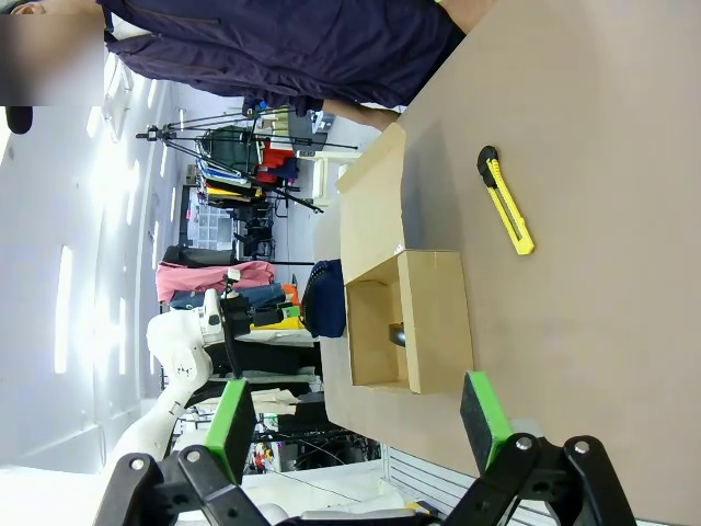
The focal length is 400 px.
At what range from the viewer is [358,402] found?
87.5 cm

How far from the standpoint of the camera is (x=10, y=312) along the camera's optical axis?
78.97 inches

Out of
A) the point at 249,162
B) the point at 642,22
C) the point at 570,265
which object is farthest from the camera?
the point at 249,162

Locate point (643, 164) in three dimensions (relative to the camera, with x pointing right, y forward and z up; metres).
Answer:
(0.243, 0.260, 0.088)

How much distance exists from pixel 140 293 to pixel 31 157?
295.8 cm

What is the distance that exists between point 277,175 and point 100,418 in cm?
354.2

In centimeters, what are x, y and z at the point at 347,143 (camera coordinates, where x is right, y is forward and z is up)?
(-3.6, 350.2, 116.3)

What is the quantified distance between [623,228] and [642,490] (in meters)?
0.230

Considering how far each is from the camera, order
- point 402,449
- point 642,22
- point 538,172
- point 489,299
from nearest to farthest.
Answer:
point 642,22
point 538,172
point 489,299
point 402,449

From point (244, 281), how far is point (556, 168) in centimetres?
210.5

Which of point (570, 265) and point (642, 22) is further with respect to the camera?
point (570, 265)

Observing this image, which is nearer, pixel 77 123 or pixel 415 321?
pixel 415 321

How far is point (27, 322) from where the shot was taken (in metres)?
2.260

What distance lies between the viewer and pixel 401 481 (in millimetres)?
958

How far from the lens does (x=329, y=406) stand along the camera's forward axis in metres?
1.087

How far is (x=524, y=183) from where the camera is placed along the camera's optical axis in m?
0.405

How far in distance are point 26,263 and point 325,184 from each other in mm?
2458

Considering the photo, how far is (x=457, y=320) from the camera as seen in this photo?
49.7 centimetres

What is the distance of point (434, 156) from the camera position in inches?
22.90

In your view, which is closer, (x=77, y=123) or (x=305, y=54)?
(x=305, y=54)

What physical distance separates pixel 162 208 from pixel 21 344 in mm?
3205

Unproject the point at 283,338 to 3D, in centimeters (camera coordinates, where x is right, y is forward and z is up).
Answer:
(-36.9, 209.5, -36.3)

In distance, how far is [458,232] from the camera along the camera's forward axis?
1.733ft
